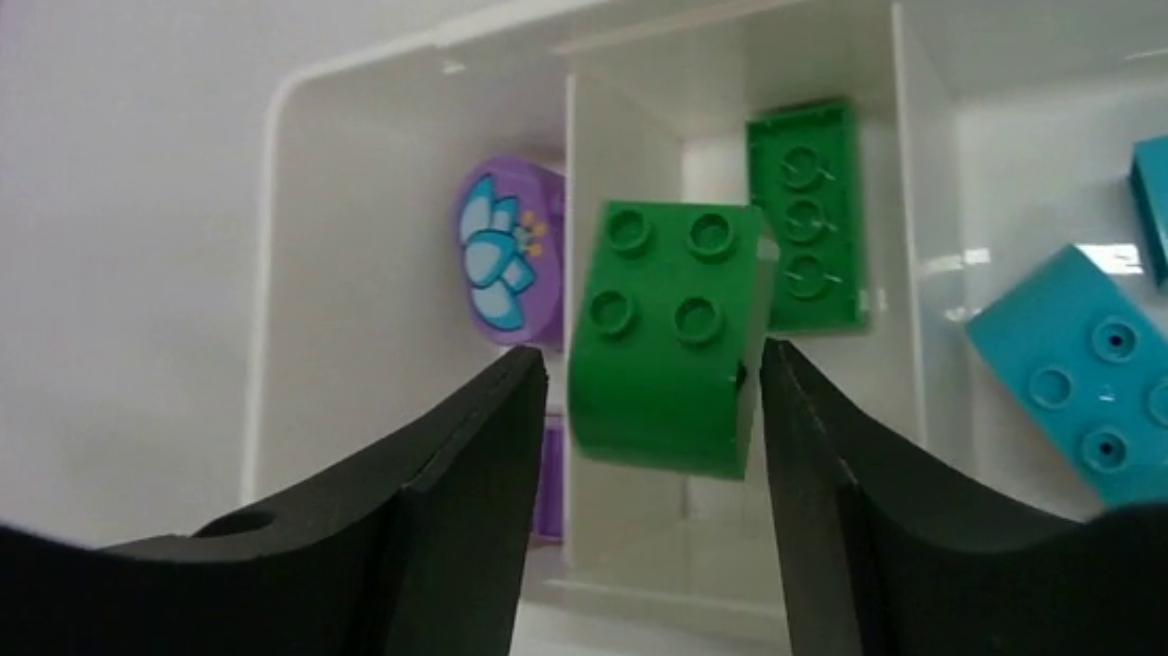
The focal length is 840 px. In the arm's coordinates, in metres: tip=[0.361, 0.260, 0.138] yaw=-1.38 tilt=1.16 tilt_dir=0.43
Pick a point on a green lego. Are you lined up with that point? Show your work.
Green lego: at (661, 333)
Where the gripper would land if lowered straight down: (651, 361)
Offset right in the image ≈ 0.003 m
Offset up in the image ≈ 0.005 m
Image right, in the arm's axes = (cos(yaw), sin(yaw)) = (cos(-1.38), sin(-1.38)) = (0.190, -0.982)
Image up, in the arm's axes = (-sin(yaw), cos(yaw)) = (0.982, 0.190)
Move = offset right * image right + offset up * image up = 0.003 * (0.190, -0.982) + 0.005 * (0.982, 0.190) = (0.005, -0.002) m
Goal = tip + move = (0.361, 0.260) + (0.005, -0.002) = (0.366, 0.258) m
Distance to move = sqrt(0.005^2 + (-0.002)^2) = 0.005 m
Lined up (within 0.02 m)? 0.005 < 0.02, so yes
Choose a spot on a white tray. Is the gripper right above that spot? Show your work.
White tray: at (293, 375)
Where the gripper would land if lowered straight down: (651, 361)
Offset right in the image ≈ -0.131 m
Offset up in the image ≈ 0.006 m
Image right, in the arm's axes = (cos(yaw), sin(yaw)) = (cos(-1.38), sin(-1.38)) = (0.190, -0.982)
Image up, in the arm's axes = (-sin(yaw), cos(yaw)) = (0.982, 0.190)
Move = offset right * image right + offset up * image up = -0.131 * (0.190, -0.982) + 0.006 * (0.982, 0.190) = (-0.019, 0.130) m
Goal = tip + move = (0.361, 0.260) + (-0.019, 0.130) = (0.342, 0.390) m
Distance to move = sqrt((-0.019)^2 + 0.130^2) = 0.131 m
Lined up (within 0.02 m)? 0.131 >= 0.02, so no
